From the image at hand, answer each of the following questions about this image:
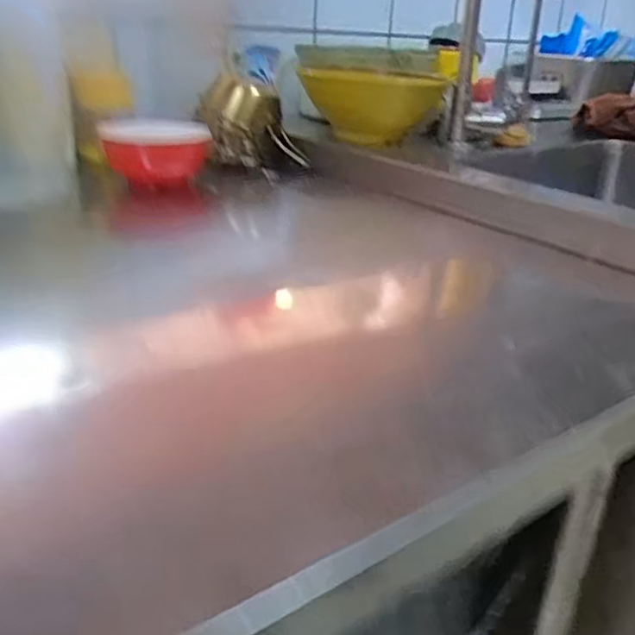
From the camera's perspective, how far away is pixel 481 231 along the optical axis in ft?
2.024

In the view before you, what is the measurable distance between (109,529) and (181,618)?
11.8cm

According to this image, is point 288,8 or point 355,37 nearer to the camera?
point 288,8

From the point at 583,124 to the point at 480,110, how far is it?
0.900 ft

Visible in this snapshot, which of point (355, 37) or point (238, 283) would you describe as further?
point (355, 37)

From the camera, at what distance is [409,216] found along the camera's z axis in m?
0.687

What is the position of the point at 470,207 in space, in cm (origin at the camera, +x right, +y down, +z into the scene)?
(13.9, -10.0, 60.9)

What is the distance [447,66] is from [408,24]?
188 millimetres

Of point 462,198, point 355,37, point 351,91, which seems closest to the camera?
point 462,198

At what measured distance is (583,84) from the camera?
1136 mm

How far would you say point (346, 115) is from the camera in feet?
2.652

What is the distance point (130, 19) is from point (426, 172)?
44.3 cm

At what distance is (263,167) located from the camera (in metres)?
0.736

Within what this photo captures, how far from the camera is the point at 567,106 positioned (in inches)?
42.49

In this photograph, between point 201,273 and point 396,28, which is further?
point 396,28

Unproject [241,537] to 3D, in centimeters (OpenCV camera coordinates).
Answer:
(-8.0, 23.1, 70.2)

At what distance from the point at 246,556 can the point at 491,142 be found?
21.31 inches

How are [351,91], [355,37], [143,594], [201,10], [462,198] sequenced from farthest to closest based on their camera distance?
1. [355,37]
2. [201,10]
3. [351,91]
4. [143,594]
5. [462,198]

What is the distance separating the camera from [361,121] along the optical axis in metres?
0.813

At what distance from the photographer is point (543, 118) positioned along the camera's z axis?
3.408 ft

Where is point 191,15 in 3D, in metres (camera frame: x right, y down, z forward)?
(-0.166, -0.396, 0.877)

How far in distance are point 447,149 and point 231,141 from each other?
248mm

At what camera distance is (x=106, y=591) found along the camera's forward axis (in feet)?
2.194
